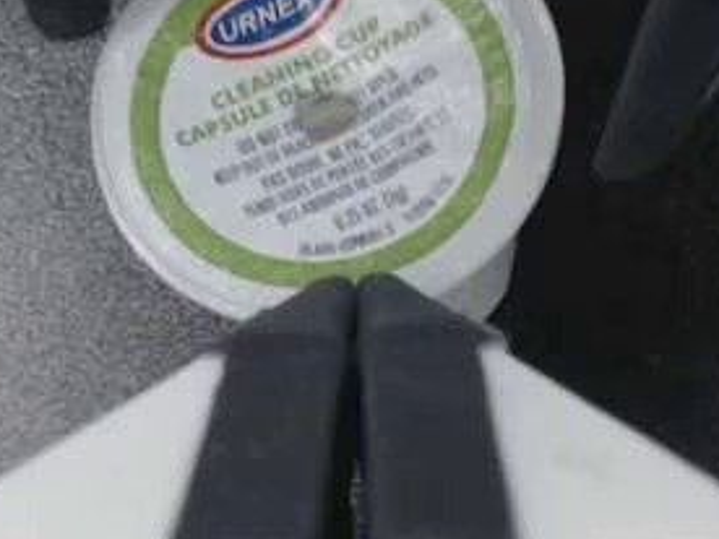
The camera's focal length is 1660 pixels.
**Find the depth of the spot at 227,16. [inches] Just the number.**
7.1

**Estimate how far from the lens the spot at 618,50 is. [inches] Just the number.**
8.5

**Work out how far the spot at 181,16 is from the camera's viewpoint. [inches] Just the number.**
7.1

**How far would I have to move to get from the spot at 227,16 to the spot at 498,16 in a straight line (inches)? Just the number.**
1.1

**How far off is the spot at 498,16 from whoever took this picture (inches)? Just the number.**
6.9

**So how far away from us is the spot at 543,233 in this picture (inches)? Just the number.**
8.2

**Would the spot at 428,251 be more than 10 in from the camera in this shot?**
no

